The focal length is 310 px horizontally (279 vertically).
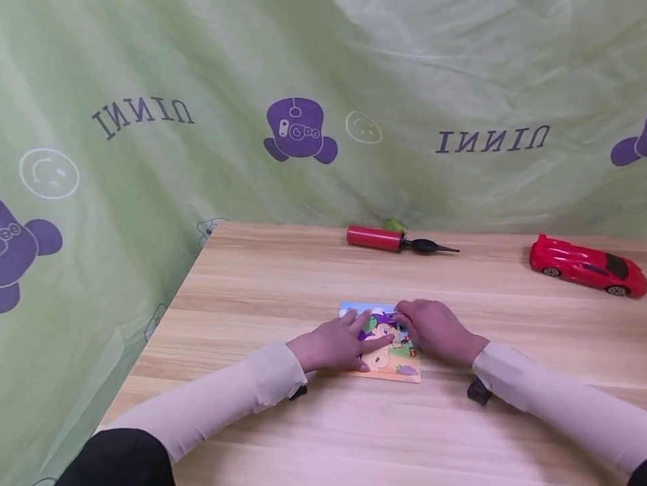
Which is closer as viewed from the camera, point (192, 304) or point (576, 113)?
point (576, 113)

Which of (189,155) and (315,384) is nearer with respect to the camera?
(315,384)

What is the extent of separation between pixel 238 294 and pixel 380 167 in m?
0.402

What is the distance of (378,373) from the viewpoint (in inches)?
20.04

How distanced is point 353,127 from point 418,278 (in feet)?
1.141

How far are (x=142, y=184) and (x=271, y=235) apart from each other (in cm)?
28.2

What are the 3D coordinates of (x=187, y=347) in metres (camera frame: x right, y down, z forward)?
(-0.241, 0.205, 0.575)

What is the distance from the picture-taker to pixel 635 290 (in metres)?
0.546

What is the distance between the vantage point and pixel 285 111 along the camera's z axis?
1.742 ft

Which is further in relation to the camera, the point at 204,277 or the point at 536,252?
the point at 204,277

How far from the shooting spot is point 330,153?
595 mm

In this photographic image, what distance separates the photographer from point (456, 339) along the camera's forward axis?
17.63 inches

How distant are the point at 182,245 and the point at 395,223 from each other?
501mm

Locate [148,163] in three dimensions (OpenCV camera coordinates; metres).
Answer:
(-0.334, -0.168, 0.623)

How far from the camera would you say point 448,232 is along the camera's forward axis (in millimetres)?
712

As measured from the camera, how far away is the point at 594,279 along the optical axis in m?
0.558

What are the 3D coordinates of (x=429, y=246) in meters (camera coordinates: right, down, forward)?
(0.234, 0.009, 0.675)

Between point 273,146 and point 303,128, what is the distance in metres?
0.070

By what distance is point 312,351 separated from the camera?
424 millimetres

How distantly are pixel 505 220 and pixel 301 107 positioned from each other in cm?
48.8

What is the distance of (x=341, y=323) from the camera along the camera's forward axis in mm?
527
